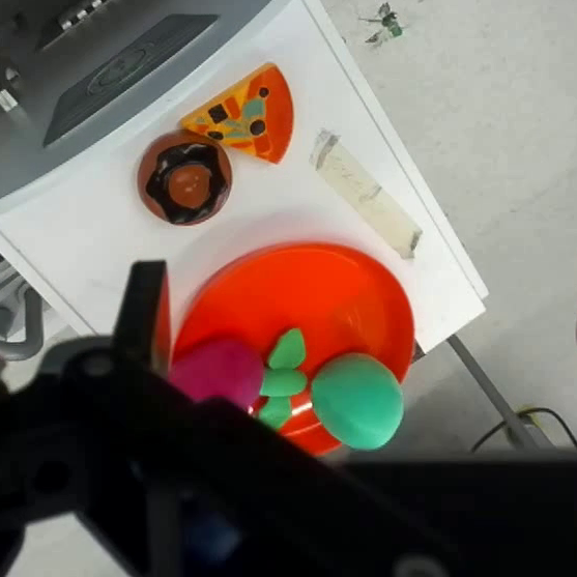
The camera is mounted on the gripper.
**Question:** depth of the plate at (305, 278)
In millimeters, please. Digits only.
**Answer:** 540

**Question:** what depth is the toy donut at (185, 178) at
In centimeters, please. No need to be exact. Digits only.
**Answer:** 47

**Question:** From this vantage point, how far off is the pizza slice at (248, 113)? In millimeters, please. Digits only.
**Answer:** 471

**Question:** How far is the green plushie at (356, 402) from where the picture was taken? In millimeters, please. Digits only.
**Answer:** 532

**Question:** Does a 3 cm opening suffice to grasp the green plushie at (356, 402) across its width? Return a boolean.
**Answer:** false

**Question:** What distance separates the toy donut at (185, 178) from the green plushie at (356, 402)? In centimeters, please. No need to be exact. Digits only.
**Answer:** 20

